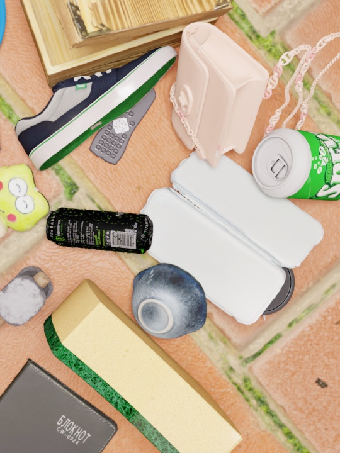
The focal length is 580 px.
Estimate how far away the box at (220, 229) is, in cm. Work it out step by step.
Opposite edges: (149, 194), (280, 291)
Physical size: about 21.4 cm
Size in the image = sqrt((280 - 149)^2 + (291 - 194)^2) = 163 px
Distance = focal length * physical size / size in the image = 580 * 21.4 / 163 = 76.1 cm
